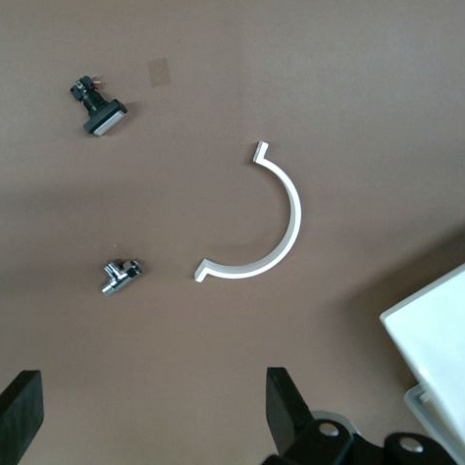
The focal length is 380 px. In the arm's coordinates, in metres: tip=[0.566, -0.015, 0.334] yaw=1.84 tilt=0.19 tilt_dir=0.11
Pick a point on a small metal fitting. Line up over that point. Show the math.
Small metal fitting: at (122, 274)
Where the gripper would land: (180, 209)
Gap right in the picture ≈ -0.077 m
Gap up in the picture ≈ -0.081 m
Picture right, in the arm's axes = (cos(yaw), sin(yaw)) = (cos(1.84), sin(1.84)) = (-0.266, 0.964)
Picture up, in the arm's axes = (-sin(yaw), cos(yaw)) = (-0.964, -0.266)
Move = gap right · picture right + gap up · picture up = -0.077 · (-0.266, 0.964) + (-0.081) · (-0.964, -0.266) = (0.099, -0.053) m
Target = tip + move = (0.566, -0.015) + (0.099, -0.053) = (0.665, -0.068) m
Distance to move = √(0.099² + (-0.053)²) = 0.112 m
Lined up before the move (within 0.02 m)? 0.112 ≥ 0.02, so no
